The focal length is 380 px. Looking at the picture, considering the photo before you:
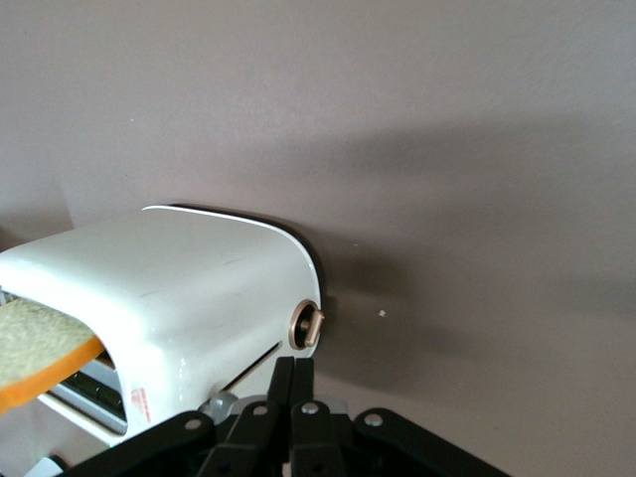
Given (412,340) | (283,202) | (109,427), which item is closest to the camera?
(109,427)

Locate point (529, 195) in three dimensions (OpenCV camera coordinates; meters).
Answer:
(0.125, -0.027, 0.230)

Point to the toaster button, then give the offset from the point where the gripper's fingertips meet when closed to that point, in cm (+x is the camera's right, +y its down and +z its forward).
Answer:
(307, 325), offset (-0.2, 1.2, 13.7)

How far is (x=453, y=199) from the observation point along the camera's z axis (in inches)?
9.96

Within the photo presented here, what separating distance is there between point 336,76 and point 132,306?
198 millimetres

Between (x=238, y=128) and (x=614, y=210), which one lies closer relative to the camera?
(x=614, y=210)

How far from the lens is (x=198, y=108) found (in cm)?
33.8

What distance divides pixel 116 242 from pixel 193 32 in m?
0.185

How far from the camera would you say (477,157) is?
23.8 centimetres

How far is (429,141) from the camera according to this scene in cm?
25.0

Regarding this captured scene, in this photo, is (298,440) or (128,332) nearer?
(298,440)

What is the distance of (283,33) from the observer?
0.912ft

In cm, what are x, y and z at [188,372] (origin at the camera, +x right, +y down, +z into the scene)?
(-7.2, 7.2, 20.5)

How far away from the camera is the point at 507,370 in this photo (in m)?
0.269

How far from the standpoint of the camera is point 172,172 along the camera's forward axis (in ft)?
1.241

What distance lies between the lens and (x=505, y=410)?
0.915 feet

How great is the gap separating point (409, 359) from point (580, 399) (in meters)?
0.115

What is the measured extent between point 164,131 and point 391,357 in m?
0.294
